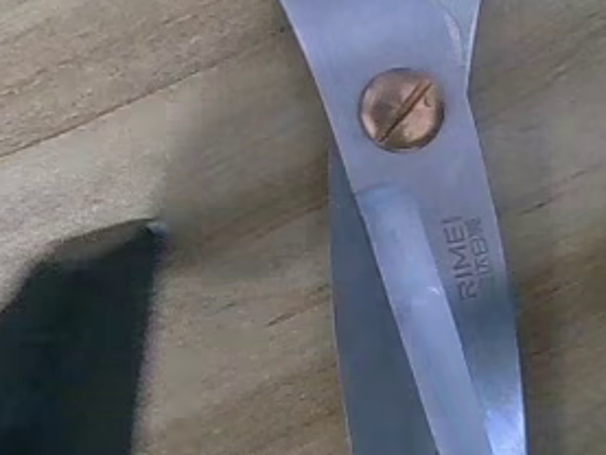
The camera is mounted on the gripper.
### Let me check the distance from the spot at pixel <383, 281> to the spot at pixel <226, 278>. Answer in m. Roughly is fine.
0.02 m

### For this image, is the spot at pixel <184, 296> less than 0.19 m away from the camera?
yes

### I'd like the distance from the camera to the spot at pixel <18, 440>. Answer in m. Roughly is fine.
0.07 m

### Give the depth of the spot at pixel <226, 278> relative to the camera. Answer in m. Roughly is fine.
0.11 m

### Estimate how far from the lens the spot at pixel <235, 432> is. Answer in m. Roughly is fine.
0.12 m

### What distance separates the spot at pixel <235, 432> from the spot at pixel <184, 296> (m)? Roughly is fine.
0.02 m

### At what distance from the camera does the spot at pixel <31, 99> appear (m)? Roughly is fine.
0.11 m

